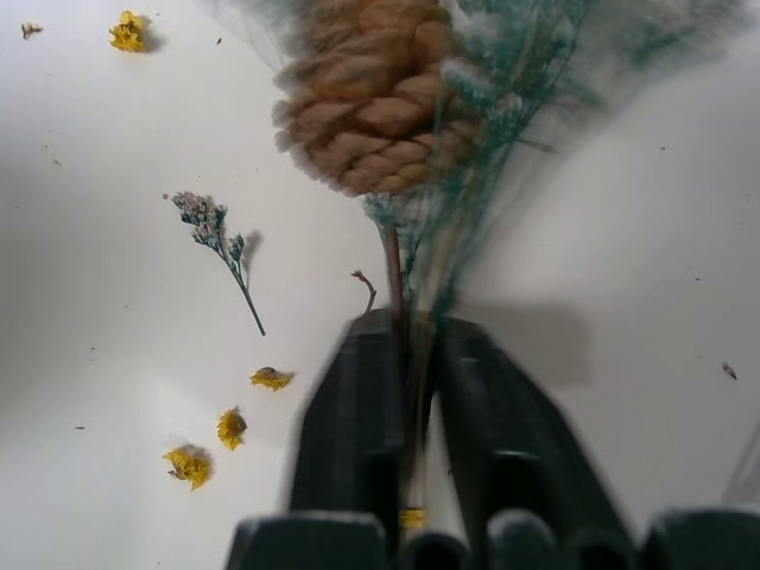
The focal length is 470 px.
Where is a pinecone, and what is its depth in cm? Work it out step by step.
Position in the image: (365, 88)
Endpoints: (289, 97), (451, 97)
Span in pixels = 451 − 289 = 162 px
True span ≈ 3.1 cm
Depth = focal length × true span / span in pixels = 470 × 3.1 / 162 = 9.0 cm
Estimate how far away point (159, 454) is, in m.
0.12
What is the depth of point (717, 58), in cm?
11.2
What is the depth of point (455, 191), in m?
0.09
